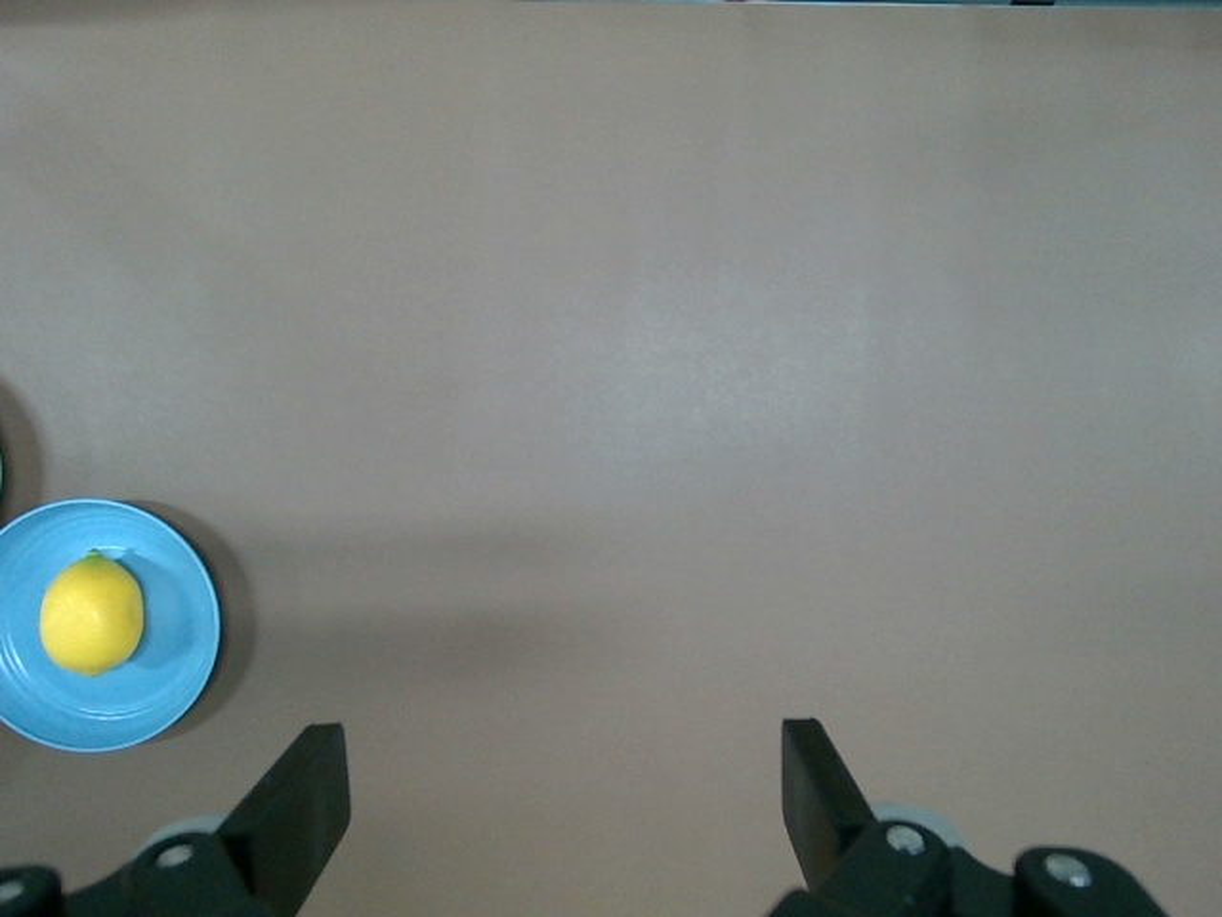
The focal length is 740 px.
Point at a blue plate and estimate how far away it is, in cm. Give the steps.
Position in the image: (69, 711)
Edges: (109, 501), (109, 749)
Apparent size = 749 - 501 = 248 px
True size ≈ 19.5 cm
Distance = focal length × true size / apparent size = 740 × 19.5 / 248 = 58.2 cm
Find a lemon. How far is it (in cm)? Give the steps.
Position in the image: (90, 621)
Edges: (91, 553), (91, 675)
Apparent size = 675 - 553 = 122 px
True size ≈ 9.1 cm
Distance = focal length × true size / apparent size = 740 × 9.1 / 122 = 55.2 cm
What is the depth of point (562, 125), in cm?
59.1
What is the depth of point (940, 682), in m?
0.614
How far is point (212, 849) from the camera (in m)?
0.106
